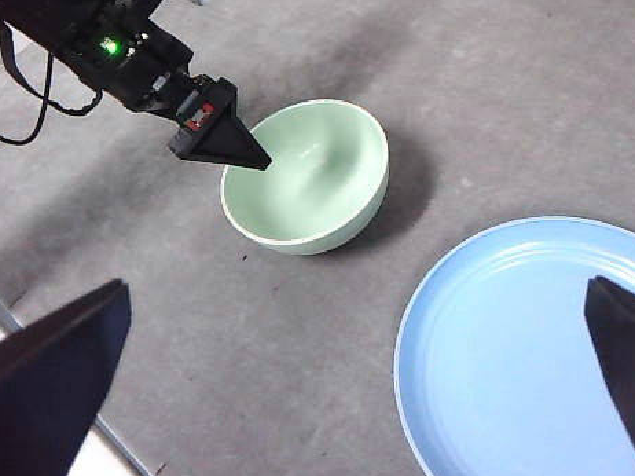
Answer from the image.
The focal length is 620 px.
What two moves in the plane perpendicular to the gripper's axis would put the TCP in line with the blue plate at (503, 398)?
Right by 9.0 centimetres; down by 21.1 centimetres.

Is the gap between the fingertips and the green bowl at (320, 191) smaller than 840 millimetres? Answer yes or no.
Yes.

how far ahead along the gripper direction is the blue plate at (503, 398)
19.9 centimetres.

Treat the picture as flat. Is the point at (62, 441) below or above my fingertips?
Below.

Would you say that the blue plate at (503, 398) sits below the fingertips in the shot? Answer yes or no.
Yes.

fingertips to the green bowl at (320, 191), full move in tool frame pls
Left by 3.0 centimetres; down by 14.4 centimetres; forward by 35.6 centimetres.

